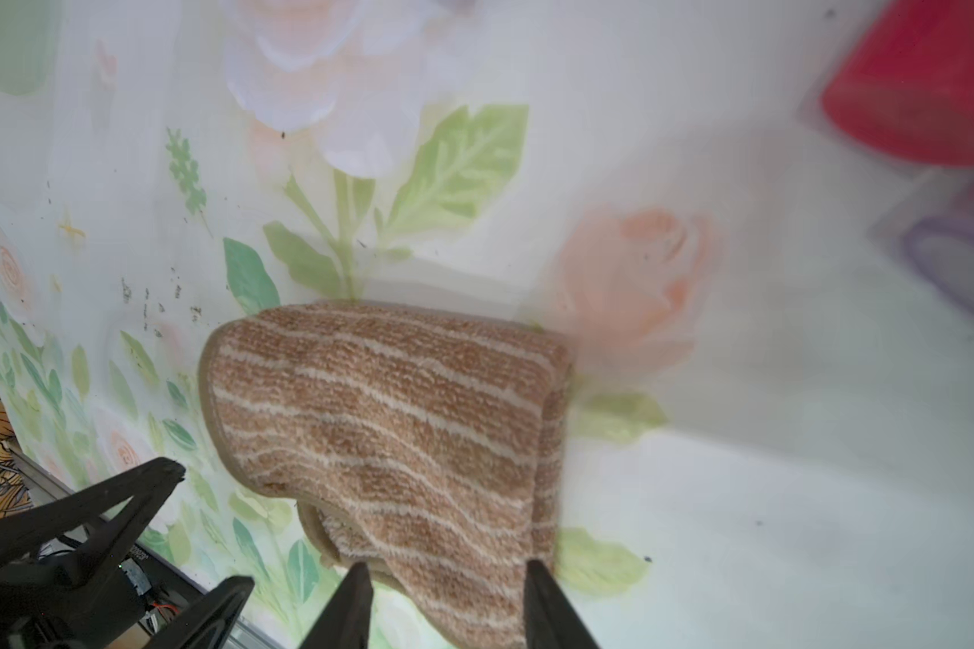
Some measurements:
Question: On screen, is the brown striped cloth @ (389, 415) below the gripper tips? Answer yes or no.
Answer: No.

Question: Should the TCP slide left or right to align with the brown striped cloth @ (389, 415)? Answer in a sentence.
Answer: To grasp the brown striped cloth, the jaws have to slide left.

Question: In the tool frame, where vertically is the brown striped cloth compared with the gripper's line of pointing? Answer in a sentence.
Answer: Viewed through the wrist-mounted camera, the brown striped cloth is displaced vertically from the gripper's boresight by 21 mm up.

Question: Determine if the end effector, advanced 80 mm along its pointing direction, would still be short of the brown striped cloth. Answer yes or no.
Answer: No

